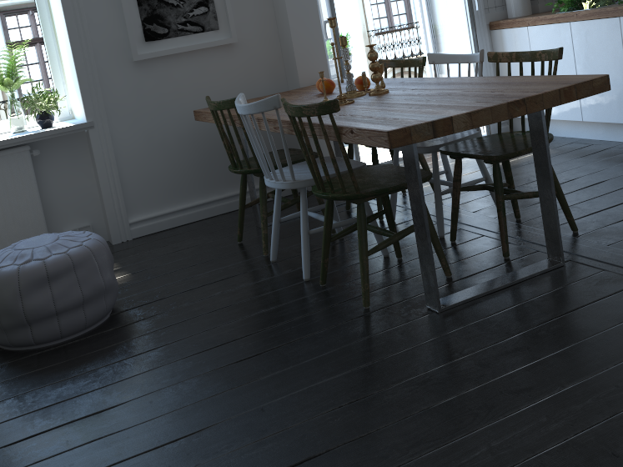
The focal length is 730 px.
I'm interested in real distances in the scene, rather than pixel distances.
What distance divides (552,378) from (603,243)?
3.72 feet

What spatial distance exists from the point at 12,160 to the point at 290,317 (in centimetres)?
219

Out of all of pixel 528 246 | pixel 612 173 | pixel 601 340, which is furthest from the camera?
pixel 612 173

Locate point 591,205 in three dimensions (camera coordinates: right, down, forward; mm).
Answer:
(1367, -142, 3667)

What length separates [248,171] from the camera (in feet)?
12.1

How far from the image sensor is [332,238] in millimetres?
3177

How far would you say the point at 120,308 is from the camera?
338 cm

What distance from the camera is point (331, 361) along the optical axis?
255 centimetres

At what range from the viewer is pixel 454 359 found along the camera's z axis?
95.3 inches

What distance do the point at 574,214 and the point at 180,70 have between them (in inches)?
96.4

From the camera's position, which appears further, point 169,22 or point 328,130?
point 169,22

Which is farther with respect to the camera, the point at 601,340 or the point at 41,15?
the point at 41,15

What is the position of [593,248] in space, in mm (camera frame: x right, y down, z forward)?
(1153, 57, 3103)

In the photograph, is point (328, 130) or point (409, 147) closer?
point (409, 147)

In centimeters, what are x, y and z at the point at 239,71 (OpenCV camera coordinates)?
(-47, -105, 467)

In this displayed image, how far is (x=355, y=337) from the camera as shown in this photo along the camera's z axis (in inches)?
106

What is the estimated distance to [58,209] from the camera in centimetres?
445

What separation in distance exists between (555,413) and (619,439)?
181mm

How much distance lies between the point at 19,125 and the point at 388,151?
2756mm

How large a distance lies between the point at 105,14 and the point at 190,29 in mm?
535

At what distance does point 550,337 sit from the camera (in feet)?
8.07

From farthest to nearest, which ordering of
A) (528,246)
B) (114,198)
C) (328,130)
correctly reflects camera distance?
(114,198)
(528,246)
(328,130)

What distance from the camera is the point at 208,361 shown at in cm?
271
